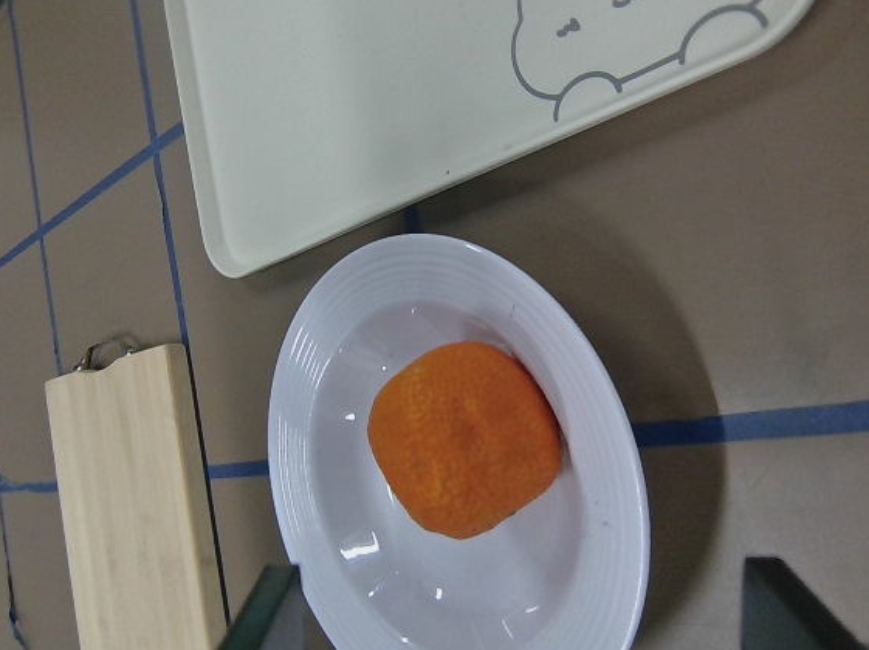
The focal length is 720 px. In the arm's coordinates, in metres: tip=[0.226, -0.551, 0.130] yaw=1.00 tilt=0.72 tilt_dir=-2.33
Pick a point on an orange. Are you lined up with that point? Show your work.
Orange: at (463, 426)
Spot straight below the gripper: (733, 477)
Gap right in the picture ≈ -0.073 m
Gap up in the picture ≈ 0.020 m
Picture right, in the arm's axes = (cos(yaw), sin(yaw)) = (cos(1.00), sin(1.00)) = (0.540, 0.841)
Picture up, in the arm's axes = (-sin(yaw), cos(yaw)) = (-0.841, 0.540)
Move = gap right × picture right + gap up × picture up = -0.073 × (0.540, 0.841) + 0.020 × (-0.841, 0.540) = (-0.056, -0.051) m
New position = tip + move = (0.226, -0.551) + (-0.056, -0.051) = (0.170, -0.602) m
Distance to move = √((-0.056)² + (-0.051)²) = 0.076 m
Lined up (within 0.02 m)? 0.076 ≥ 0.02, so no
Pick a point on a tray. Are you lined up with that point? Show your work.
Tray: at (357, 78)
Spot straight below the gripper: (733, 477)
Gap right in the picture ≈ -0.187 m
Gap up in the picture ≈ 0.187 m
Picture right, in the arm's axes = (cos(yaw), sin(yaw)) = (cos(1.00), sin(1.00)) = (0.540, 0.841)
Picture up, in the arm's axes = (-sin(yaw), cos(yaw)) = (-0.841, 0.540)
Move = gap right × picture right + gap up × picture up = -0.187 × (0.540, 0.841) + 0.187 × (-0.841, 0.540) = (-0.258, -0.056) m
New position = tip + move = (0.226, -0.551) + (-0.258, -0.056) = (-0.032, -0.607) m
Distance to move = √((-0.258)² + (-0.056)²) = 0.264 m
Lined up (within 0.02 m)? 0.264 ≥ 0.02, so no
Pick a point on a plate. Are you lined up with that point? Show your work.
Plate: at (532, 602)
Spot straight below the gripper: (733, 477)
Gap right in the picture ≈ -0.082 m
Gap up in the picture ≈ -0.061 m
Picture right, in the arm's axes = (cos(yaw), sin(yaw)) = (cos(1.00), sin(1.00)) = (0.540, 0.841)
Picture up, in the arm's axes = (-sin(yaw), cos(yaw)) = (-0.841, 0.540)
Move = gap right × picture right + gap up × picture up = -0.082 × (0.540, 0.841) + (-0.061) × (-0.841, 0.540) = (0.007, -0.102) m
New position = tip + move = (0.226, -0.551) + (0.007, -0.102) = (0.233, -0.653) m
Distance to move = √(0.007² + (-0.102)²) = 0.102 m
Lined up (within 0.02 m)? 0.102 ≥ 0.02, so no
